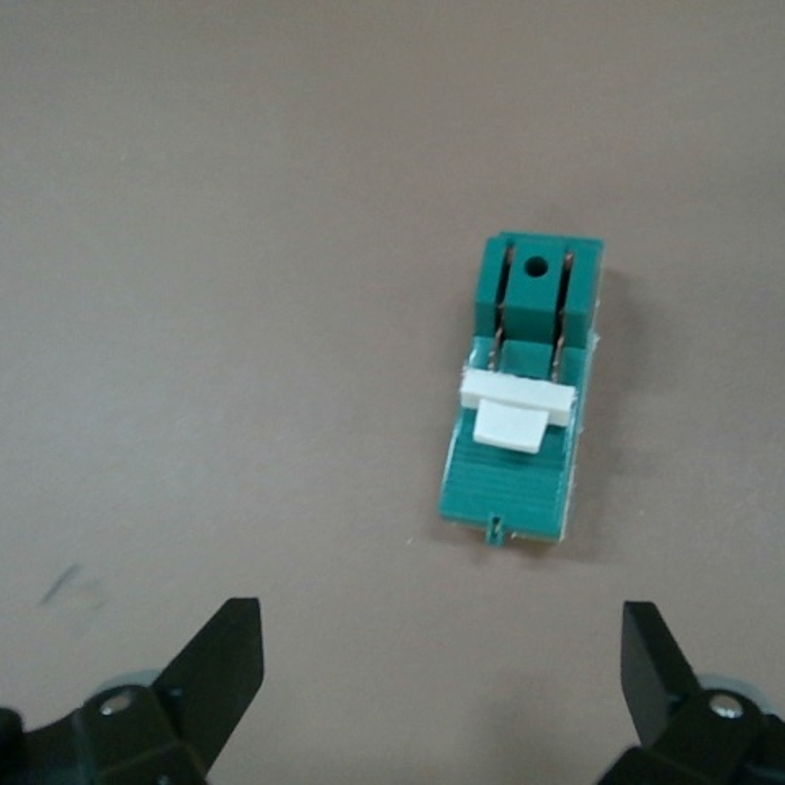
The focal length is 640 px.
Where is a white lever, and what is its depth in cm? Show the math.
Location: (515, 409)
Edge pixels: (461, 402), (569, 422)
Span in pixels = √((569 - 461)² + (422 - 402)²) = 110 px
True span ≈ 3.7 cm
Distance = focal length × true span / span in pixels = 640 × 3.7 / 110 = 21.5 cm
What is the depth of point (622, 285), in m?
0.271
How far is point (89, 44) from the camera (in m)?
0.367
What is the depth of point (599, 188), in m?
0.288
